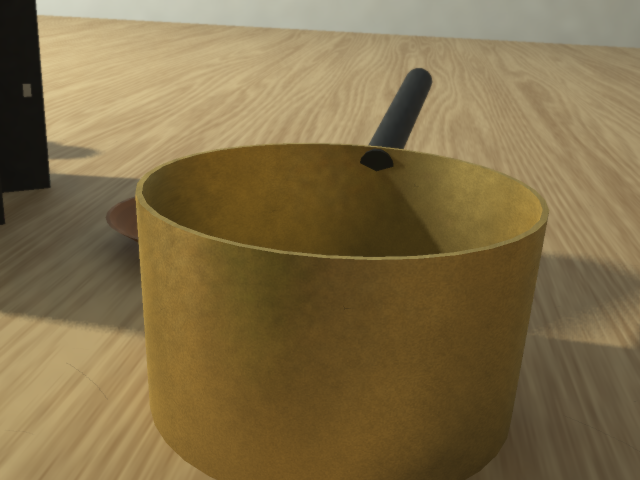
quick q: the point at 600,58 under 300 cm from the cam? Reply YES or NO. YES
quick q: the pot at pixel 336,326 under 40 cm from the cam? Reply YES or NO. YES
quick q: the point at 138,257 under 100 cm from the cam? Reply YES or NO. YES
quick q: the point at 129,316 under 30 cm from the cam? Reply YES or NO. NO
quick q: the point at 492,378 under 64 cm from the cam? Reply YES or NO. YES
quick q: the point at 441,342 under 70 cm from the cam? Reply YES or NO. YES
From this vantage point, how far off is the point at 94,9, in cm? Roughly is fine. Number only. 295
